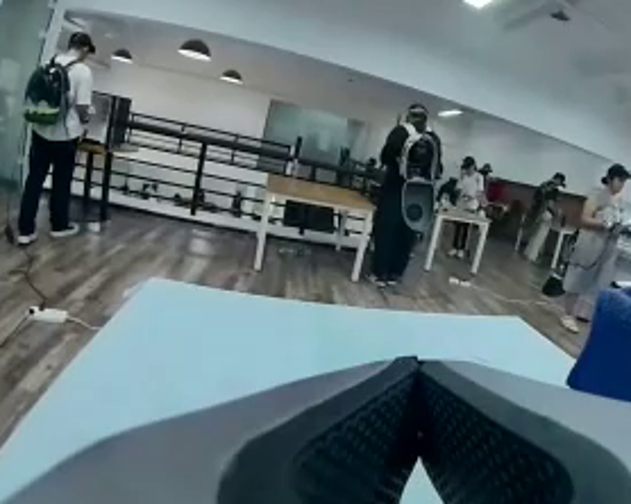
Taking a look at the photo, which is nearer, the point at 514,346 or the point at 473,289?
the point at 514,346

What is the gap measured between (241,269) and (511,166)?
563.9cm

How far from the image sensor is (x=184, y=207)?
13.568 ft

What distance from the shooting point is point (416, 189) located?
2857 mm

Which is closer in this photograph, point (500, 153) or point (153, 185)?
point (153, 185)

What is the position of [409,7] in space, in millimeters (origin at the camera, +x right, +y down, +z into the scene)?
(984, -2904, 3337)

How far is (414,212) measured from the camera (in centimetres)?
288.9

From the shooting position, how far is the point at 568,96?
12.259 feet

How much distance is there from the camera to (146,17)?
322.6cm

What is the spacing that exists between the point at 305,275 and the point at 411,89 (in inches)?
99.53

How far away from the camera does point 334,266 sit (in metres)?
3.559

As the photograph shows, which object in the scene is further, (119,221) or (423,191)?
(119,221)

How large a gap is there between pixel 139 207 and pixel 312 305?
357.2 centimetres

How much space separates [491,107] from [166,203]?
4.252m

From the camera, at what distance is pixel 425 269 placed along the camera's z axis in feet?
12.937

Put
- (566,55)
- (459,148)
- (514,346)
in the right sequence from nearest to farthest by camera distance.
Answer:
(514,346), (566,55), (459,148)

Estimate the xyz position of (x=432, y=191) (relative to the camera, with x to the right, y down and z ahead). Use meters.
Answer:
(1.015, -0.522, 2.861)

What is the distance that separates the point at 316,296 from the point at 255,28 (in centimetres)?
290.7

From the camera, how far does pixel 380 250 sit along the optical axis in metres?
3.217

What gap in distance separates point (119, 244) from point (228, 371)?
2.810 metres

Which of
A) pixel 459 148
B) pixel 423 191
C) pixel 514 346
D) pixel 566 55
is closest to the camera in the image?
pixel 514 346

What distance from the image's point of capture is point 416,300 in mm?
3034

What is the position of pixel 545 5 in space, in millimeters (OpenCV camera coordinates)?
(2407, -2709, 2568)
